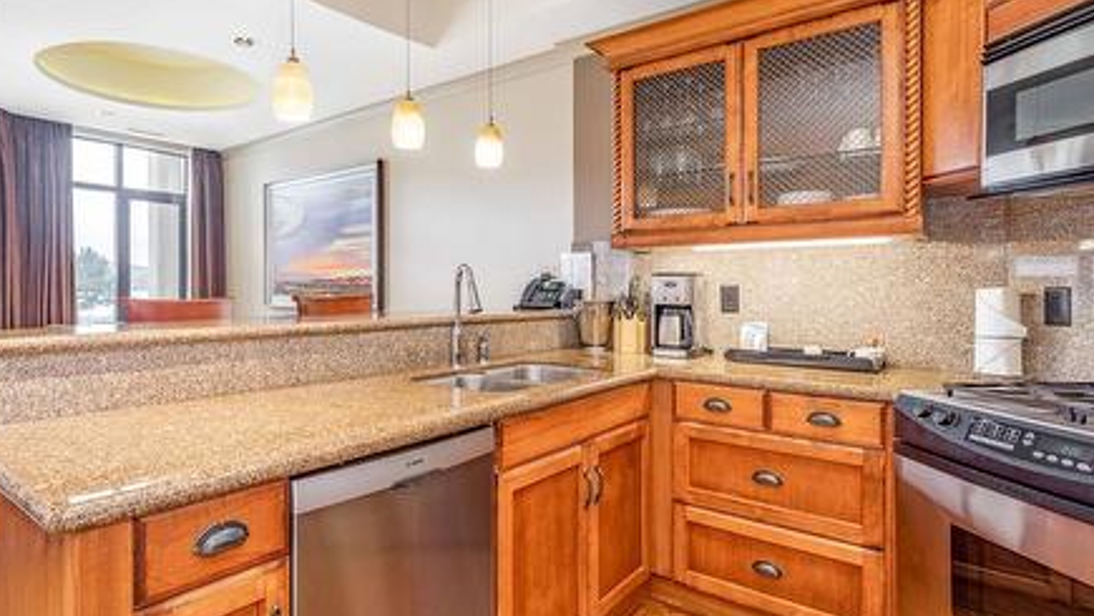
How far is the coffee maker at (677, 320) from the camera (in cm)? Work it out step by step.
Edges: (675, 271), (674, 357)
True size ≈ 38.1 cm
Size in the image = √((675 − 674)² + (357 − 271)²) = 86 px
Focal length ≈ 600 px
Depth = focal length × true size / size in the image = 600 × 38.1 / 86 = 265.8 cm
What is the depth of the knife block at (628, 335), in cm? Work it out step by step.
Edges: (635, 316), (635, 354)
True size ≈ 17.4 cm
Size in the image = 354 − 316 = 38 px
Depth = focal length × true size / size in the image = 600 × 17.4 / 38 = 274.7 cm
